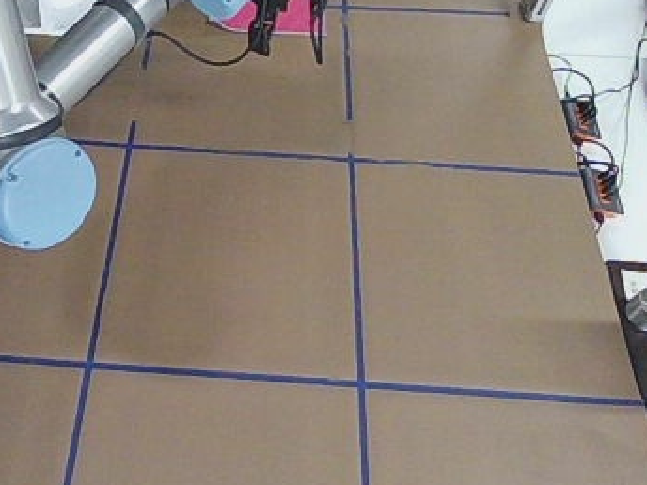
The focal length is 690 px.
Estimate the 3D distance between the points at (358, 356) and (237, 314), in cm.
18.9
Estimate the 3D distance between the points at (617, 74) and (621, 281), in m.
0.574
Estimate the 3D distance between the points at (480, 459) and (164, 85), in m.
0.825
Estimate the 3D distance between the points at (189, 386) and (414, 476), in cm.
33.1
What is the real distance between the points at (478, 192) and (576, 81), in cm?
46.6
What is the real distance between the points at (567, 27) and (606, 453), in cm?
98.6
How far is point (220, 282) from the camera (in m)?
1.100
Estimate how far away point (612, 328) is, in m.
1.057
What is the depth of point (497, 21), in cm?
144.5
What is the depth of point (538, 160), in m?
1.239
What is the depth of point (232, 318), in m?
1.064
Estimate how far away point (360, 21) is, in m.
1.448
